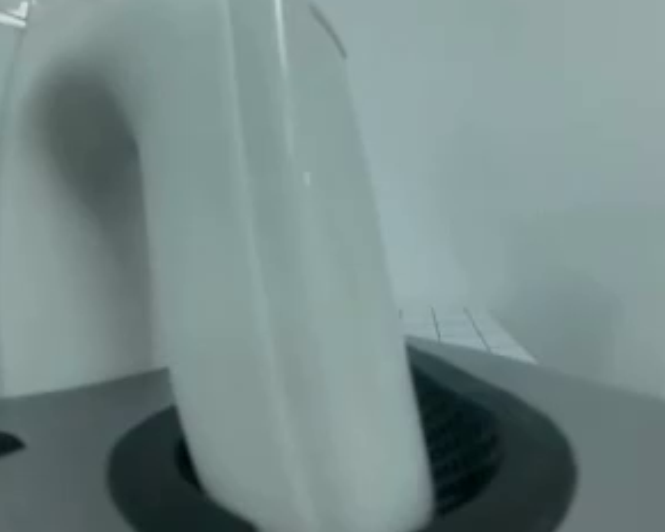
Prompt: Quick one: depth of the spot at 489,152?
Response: 70.5cm

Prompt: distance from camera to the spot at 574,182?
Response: 68.2cm

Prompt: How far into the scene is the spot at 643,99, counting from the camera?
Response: 61.7cm

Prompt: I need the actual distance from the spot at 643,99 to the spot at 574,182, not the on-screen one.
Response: 31.4cm

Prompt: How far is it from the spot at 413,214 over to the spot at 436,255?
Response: 10.5cm

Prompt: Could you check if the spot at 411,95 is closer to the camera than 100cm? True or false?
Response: true

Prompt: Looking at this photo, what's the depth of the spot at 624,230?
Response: 67.7cm

